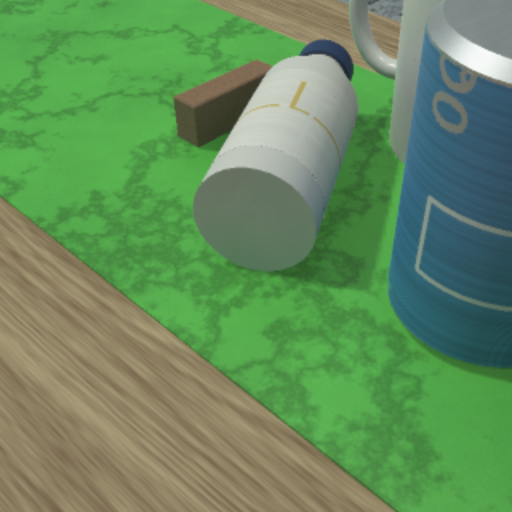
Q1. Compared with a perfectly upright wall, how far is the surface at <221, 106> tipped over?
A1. 0°

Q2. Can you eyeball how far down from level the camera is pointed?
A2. 41°

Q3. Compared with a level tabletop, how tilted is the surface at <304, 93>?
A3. 13°

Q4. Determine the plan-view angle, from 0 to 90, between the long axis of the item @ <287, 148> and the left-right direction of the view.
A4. 74°

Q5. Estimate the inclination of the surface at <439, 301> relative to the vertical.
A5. 0°

